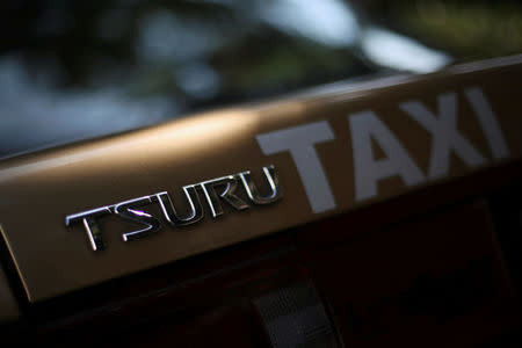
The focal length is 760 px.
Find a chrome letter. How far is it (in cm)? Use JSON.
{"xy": [173, 212], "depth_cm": 49.8}
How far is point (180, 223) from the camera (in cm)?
49.9
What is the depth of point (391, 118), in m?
0.560
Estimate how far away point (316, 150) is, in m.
0.536
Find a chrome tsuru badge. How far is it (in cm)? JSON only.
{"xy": [169, 212], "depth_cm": 49.8}
